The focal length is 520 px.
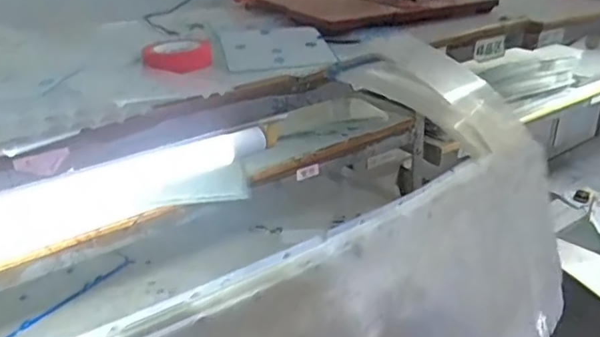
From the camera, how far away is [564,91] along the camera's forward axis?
1283 millimetres

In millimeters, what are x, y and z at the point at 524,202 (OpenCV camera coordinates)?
(125, 19, 288)

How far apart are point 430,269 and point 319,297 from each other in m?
0.058

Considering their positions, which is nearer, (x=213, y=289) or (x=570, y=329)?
(x=213, y=289)

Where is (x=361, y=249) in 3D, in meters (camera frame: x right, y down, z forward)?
(0.022, 0.029, 0.187)

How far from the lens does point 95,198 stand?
0.728 meters

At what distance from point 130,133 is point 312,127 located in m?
0.418

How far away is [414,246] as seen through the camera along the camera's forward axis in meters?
0.202

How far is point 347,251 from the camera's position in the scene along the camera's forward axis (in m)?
0.182

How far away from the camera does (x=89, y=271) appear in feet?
2.711

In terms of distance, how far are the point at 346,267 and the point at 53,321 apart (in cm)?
67.7

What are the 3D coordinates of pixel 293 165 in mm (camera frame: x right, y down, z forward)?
(-9, -5, 727)

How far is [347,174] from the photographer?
1.073 m

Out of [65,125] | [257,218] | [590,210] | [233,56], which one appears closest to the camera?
[65,125]

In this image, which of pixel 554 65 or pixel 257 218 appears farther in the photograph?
pixel 554 65

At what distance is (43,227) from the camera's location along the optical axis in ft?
2.400

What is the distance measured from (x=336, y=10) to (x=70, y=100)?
0.589 m

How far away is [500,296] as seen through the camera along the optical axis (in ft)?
0.814

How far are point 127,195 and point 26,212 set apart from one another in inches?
5.61

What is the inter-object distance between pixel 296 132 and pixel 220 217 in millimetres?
192

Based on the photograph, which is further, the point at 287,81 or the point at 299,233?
the point at 299,233

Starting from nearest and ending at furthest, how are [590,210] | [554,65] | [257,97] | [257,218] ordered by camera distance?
[257,97]
[257,218]
[554,65]
[590,210]

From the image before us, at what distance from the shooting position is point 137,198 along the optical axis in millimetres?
722
